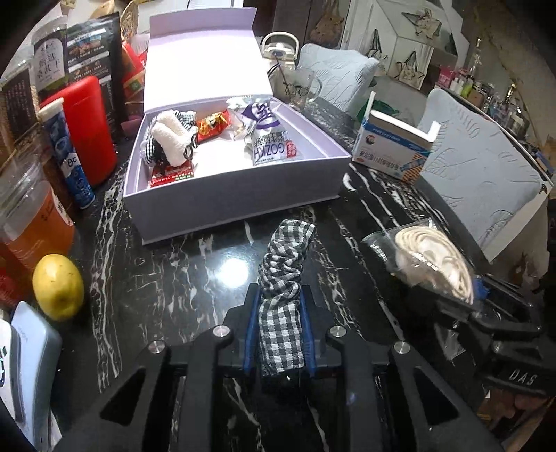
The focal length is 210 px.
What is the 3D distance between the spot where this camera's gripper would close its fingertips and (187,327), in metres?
0.074

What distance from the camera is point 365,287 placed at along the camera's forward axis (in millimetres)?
177

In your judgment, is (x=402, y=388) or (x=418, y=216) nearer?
(x=402, y=388)

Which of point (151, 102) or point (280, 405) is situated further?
point (151, 102)

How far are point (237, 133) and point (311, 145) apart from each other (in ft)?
0.389

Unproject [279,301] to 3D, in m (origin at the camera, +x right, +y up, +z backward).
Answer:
(0.001, -0.033, -0.101)

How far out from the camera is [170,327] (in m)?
0.135

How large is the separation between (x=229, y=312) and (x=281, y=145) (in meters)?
0.208

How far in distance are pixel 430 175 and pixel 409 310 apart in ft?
1.698

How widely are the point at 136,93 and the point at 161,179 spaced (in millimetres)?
226

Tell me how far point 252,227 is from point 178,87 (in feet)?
0.917

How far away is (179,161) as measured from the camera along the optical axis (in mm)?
215

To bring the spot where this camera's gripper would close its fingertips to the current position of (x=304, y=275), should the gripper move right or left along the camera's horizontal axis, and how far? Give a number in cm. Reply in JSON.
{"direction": "right", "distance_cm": 2.4}

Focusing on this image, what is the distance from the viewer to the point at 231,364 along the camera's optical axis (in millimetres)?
66

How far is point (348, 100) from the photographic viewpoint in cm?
51.8

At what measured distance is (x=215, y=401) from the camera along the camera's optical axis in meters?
0.047

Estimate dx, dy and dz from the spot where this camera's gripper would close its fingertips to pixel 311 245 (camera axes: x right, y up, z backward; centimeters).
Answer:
(3.3, 2.4, -6.8)

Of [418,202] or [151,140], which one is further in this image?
[418,202]

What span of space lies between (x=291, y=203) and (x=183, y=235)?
0.114 m

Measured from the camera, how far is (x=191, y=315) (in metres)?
0.144

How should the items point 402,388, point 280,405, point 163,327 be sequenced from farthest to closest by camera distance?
1. point 163,327
2. point 280,405
3. point 402,388

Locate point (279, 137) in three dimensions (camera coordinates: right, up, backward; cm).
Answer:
(0.3, 11.7, -23.8)

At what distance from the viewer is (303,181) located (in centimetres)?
20.4

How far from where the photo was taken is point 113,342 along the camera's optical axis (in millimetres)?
114

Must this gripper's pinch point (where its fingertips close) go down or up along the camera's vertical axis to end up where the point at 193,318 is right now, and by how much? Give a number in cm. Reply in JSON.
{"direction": "down", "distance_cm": 2.8}

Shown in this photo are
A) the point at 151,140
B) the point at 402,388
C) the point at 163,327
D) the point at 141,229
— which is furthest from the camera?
the point at 151,140

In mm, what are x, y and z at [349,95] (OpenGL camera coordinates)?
(218, 417, -511)
